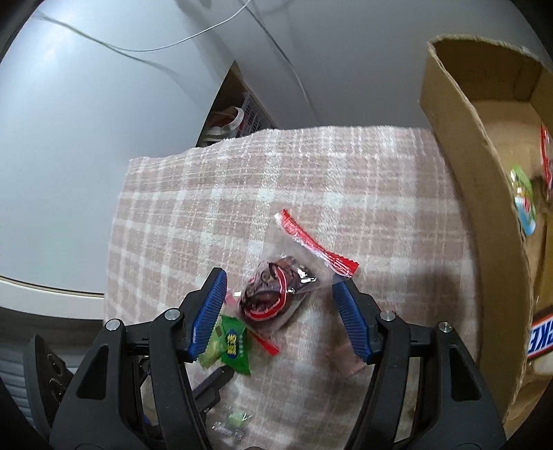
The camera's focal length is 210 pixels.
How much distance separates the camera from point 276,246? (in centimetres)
about 13.6 centimetres
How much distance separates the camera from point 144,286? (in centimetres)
about 18.3 centimetres
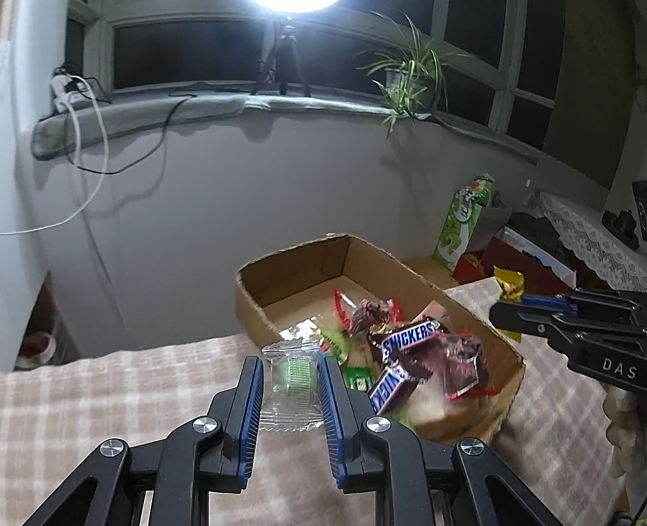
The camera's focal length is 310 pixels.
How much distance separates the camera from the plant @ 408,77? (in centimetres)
about 56.8 centimetres
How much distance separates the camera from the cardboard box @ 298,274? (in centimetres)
about 34.3 centimetres
